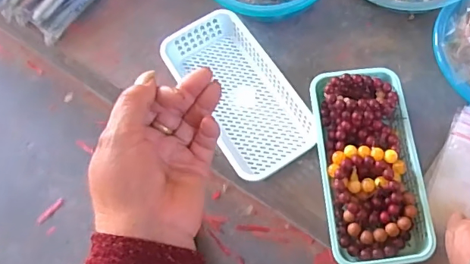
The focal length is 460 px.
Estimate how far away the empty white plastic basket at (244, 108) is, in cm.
68.6
